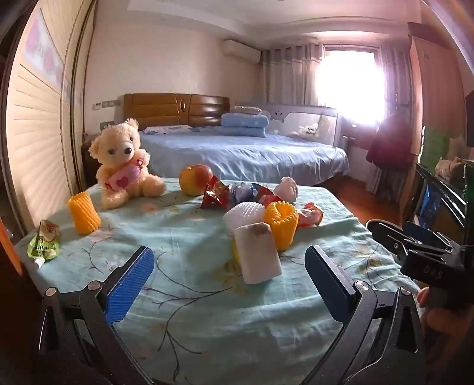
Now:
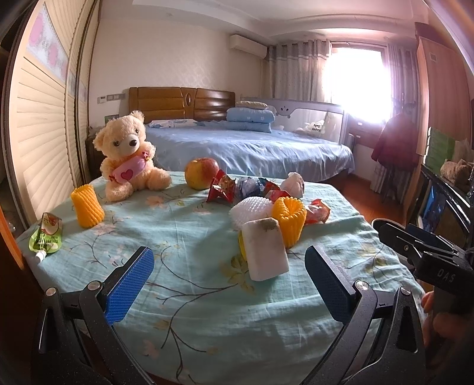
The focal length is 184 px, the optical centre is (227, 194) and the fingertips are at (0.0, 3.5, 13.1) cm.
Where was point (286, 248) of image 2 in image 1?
[279, 251]
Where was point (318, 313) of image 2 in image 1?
[312, 314]
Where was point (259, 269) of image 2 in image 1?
[252, 273]
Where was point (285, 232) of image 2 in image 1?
[277, 237]
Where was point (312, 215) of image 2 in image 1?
[305, 219]
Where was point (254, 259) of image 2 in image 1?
[247, 263]
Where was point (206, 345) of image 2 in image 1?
[201, 347]
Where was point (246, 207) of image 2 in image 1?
[239, 212]
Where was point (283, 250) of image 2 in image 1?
[275, 254]
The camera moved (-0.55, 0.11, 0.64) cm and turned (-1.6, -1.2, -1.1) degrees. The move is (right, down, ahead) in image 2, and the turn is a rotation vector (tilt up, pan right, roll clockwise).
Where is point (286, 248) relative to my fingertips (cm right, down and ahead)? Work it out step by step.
In image 1: (279, 251)
Lens distortion: small
Without the rotation = (279, 251) rotated by (1.6, 1.2, 1.1) degrees = (282, 247)
Shift in x = 282 - 286 = -4 px, too small to triangulate
Depth ≈ 28.6 cm
Right of the camera ≈ 9.8 cm
Down from the camera ≈ 8.9 cm
Offset = (right, down, depth) - fingertips = (9.8, 8.9, 28.6) - (0.0, 3.5, 13.1) = (9.8, 5.4, 15.5) cm
Between the fingers? no
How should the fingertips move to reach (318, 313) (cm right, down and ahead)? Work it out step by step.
In image 1: (312, 314)
Lens distortion: too large to triangulate
Depth ≈ 16.8 cm
Right of the camera ≈ 11.1 cm
Down from the camera ≈ 14.5 cm
Offset = (right, down, depth) - fingertips = (11.1, 14.5, 16.8) - (0.0, 3.5, 13.1) = (11.1, 11.0, 3.7) cm
Between the fingers? no
